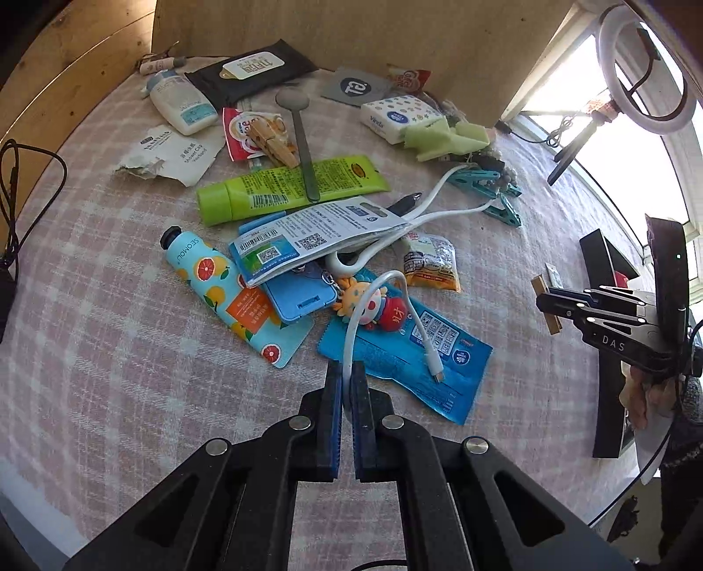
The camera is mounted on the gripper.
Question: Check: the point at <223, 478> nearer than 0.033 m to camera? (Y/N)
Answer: N

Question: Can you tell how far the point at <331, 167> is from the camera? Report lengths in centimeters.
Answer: around 19.6 cm

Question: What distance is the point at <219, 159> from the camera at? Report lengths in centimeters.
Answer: around 18.0 cm

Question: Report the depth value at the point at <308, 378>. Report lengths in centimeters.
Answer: around 15.3 cm

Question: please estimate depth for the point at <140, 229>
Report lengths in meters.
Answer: around 0.148 m

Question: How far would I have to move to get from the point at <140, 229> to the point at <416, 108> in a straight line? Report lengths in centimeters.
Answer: around 27.3 cm

